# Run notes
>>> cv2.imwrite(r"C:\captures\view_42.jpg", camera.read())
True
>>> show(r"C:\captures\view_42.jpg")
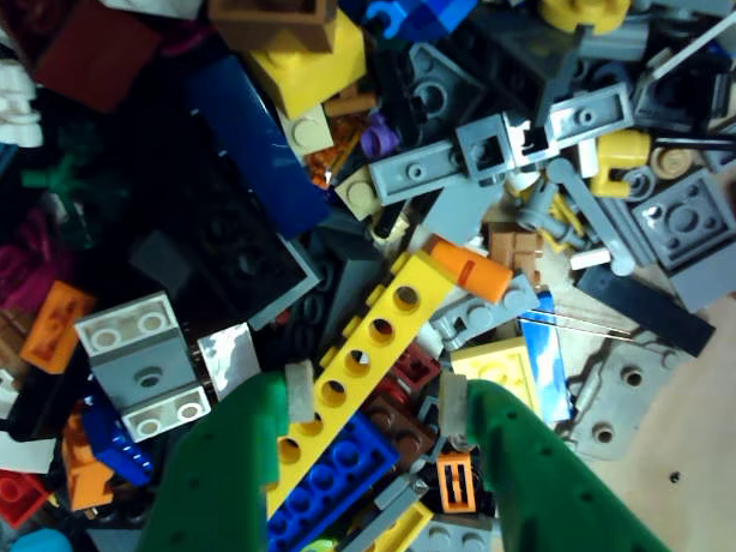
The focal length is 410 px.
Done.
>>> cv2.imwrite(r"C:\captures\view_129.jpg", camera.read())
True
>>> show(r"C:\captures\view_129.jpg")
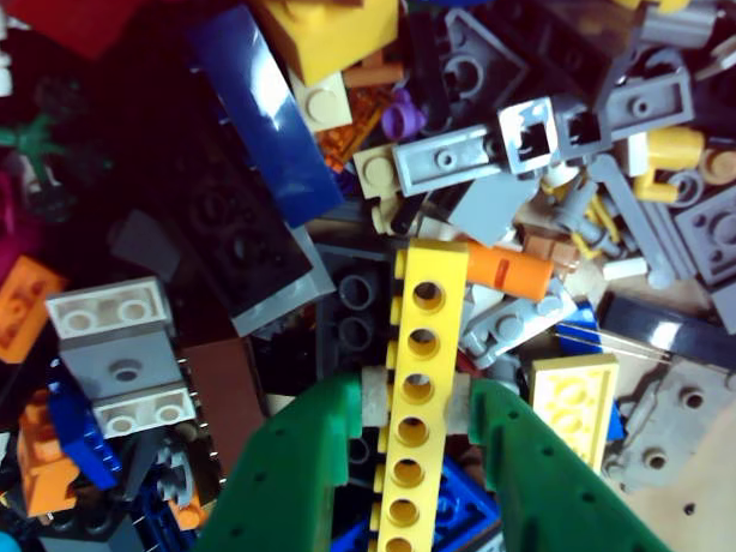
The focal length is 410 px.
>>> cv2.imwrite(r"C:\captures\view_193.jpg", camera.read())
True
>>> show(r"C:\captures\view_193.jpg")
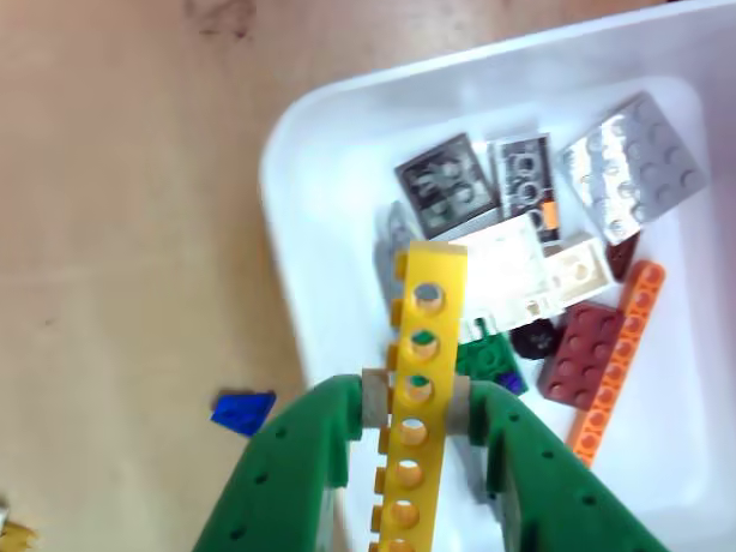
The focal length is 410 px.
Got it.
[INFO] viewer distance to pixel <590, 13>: 20.8 centimetres.
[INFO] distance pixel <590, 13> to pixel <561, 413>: 21.0 centimetres.
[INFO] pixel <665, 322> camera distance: 23.4 centimetres.
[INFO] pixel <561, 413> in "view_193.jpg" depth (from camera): 23.7 centimetres.
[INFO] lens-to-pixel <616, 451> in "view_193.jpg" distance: 24.7 centimetres.
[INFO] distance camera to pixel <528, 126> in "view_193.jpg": 22.2 centimetres.
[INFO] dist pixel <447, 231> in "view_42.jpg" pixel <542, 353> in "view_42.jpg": 5.9 centimetres.
